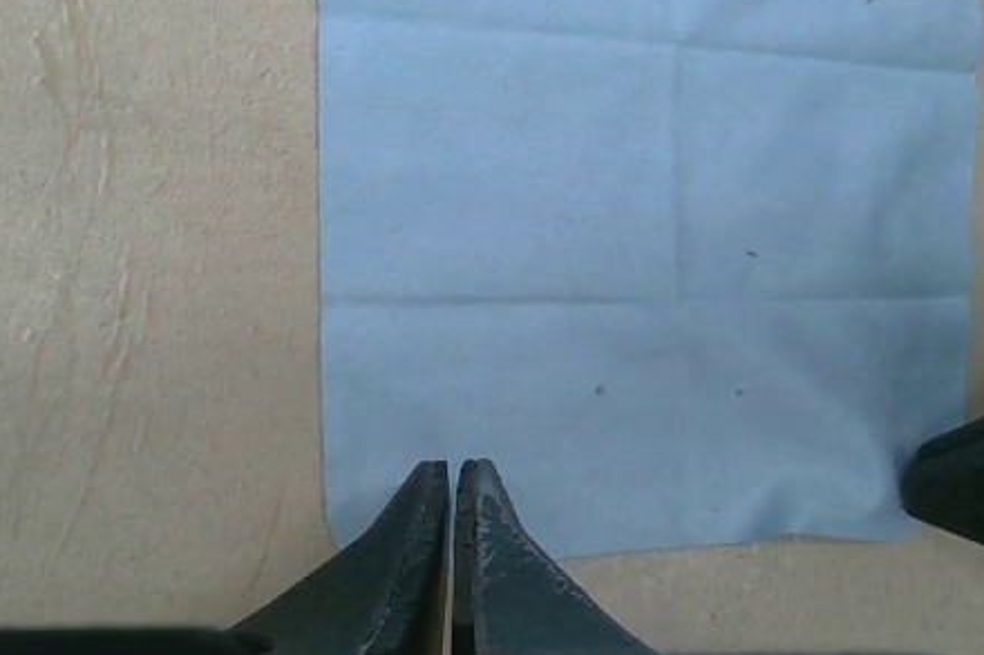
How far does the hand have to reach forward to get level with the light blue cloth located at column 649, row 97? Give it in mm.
The light blue cloth located at column 649, row 97: 66 millimetres.
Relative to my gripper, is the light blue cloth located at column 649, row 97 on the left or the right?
For the light blue cloth located at column 649, row 97, it's right.
